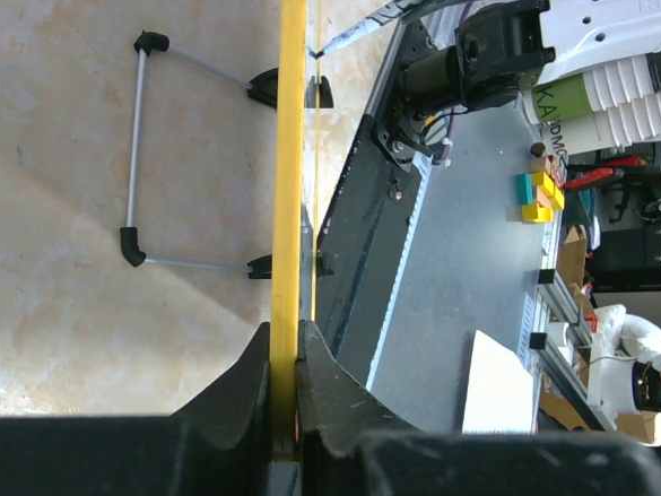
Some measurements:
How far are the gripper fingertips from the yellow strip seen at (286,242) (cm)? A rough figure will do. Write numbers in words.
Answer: Four centimetres
